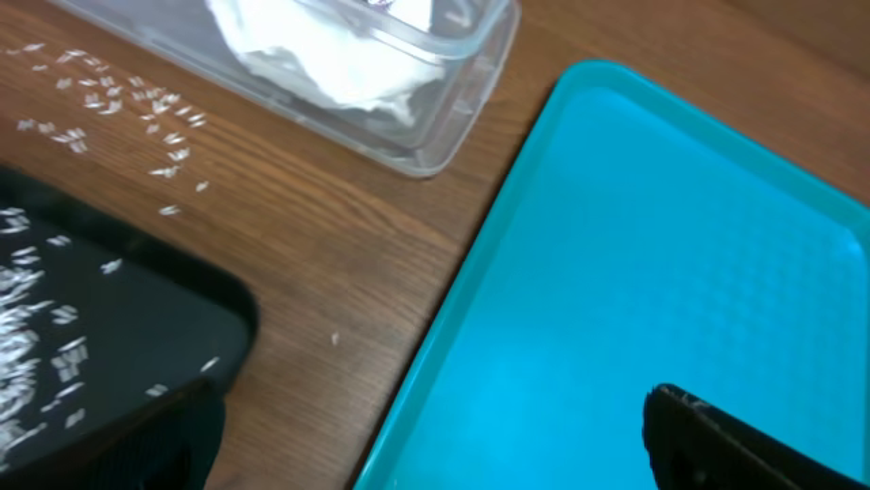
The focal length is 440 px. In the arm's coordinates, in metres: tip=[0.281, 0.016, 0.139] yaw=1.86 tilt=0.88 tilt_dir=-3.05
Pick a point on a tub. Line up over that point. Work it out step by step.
Tub: pixel (449, 110)
Going straight down, the gripper lands at: (366, 418)
Offset right in the picture ≈ 0.040 m
Offset up in the picture ≈ 0.193 m
Picture right, in the arm's axes = (cos(yaw), sin(yaw)) = (cos(1.86), sin(1.86)) = (-0.285, 0.958)
Picture up, in the arm's axes = (-sin(yaw), cos(yaw)) = (-0.958, -0.285)
Move = offset right × picture right + offset up × picture up = 0.040 × (-0.285, 0.958) + 0.193 × (-0.958, -0.285) = (-0.196, -0.017) m
Target = tip + move = (0.281, 0.016) + (-0.196, -0.017) = (0.085, -0.001) m
Length of the move = √((-0.196)² + (-0.017)²) = 0.197 m
Lined up before moving (within 0.02 m)? 0.197 ≥ 0.02, so no
